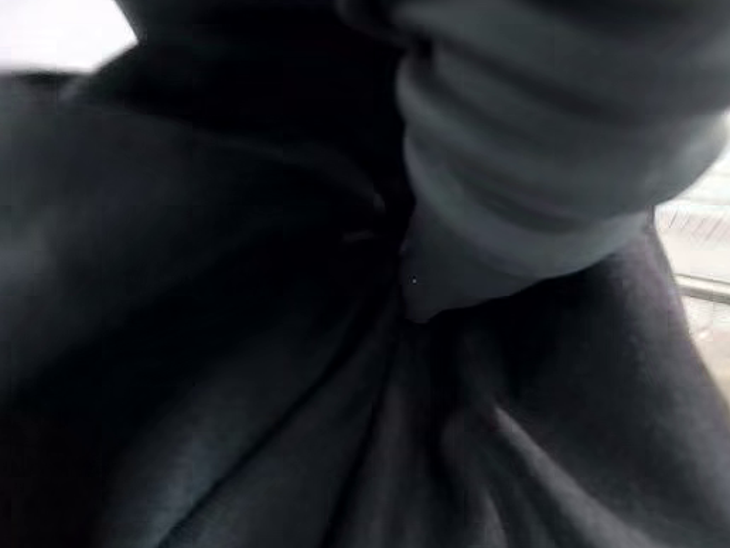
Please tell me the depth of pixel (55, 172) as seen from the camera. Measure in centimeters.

8.3cm.

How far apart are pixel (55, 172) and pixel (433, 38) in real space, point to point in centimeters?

6.9cm.

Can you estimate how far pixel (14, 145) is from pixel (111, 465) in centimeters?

5.9cm.

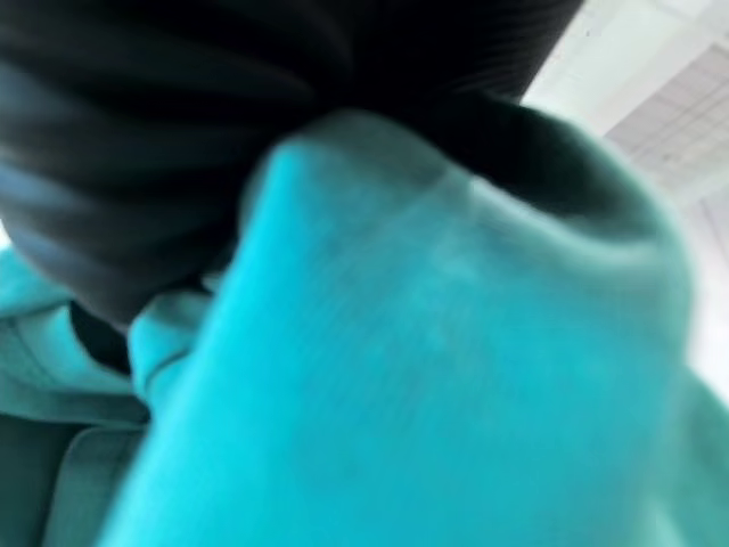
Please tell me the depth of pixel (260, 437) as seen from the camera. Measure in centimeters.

5.0cm.

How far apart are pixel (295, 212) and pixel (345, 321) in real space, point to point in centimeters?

1.9cm.

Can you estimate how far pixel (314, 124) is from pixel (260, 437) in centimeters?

5.0cm.

